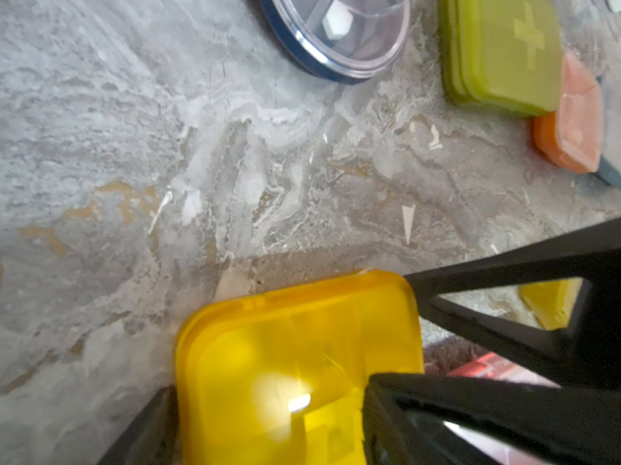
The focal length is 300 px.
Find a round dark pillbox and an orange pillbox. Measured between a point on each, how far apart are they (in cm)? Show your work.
Round dark pillbox: pixel (334, 17), depth ≈ 10.9 cm
Orange pillbox: pixel (569, 118), depth ≈ 19.3 cm
Offset across the image ≈ 17.1 cm
Depth offset = 19.3 - 10.9 = 8.4 cm
Distance = √(offset across the image² + depth offset²) = √(17.1² + 8.4²) = 19.1 cm
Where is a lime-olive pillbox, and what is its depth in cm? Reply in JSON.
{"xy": [501, 35], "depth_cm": 15.2}
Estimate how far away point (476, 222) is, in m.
0.172
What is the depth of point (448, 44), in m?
0.158
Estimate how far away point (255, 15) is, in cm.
11.0
